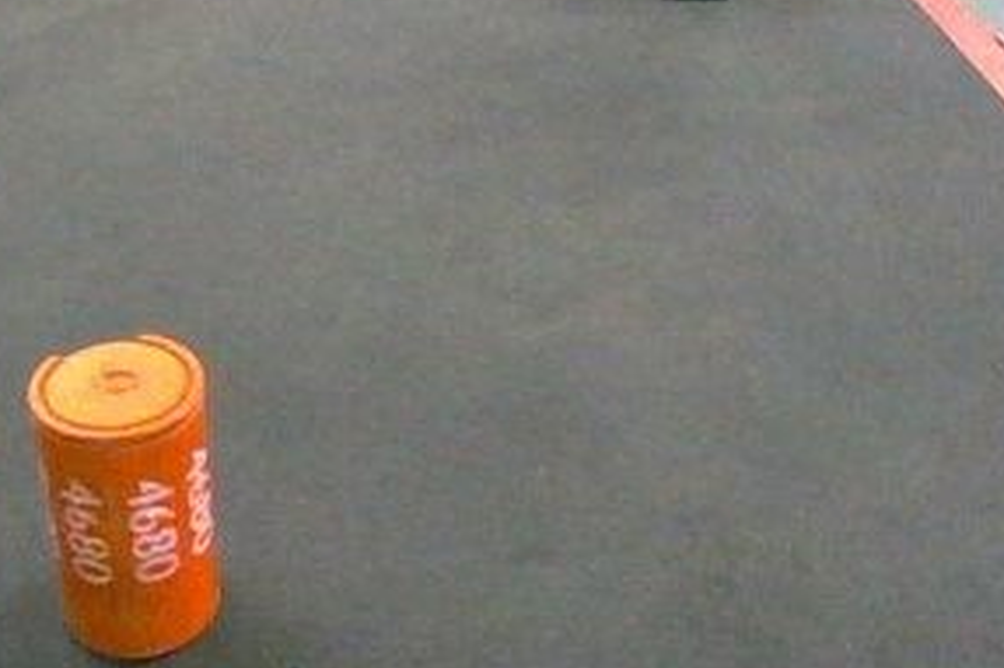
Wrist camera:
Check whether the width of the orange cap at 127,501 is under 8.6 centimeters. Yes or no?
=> yes
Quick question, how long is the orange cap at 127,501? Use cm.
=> around 8.9 centimeters
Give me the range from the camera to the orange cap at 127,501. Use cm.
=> around 35.6 centimeters
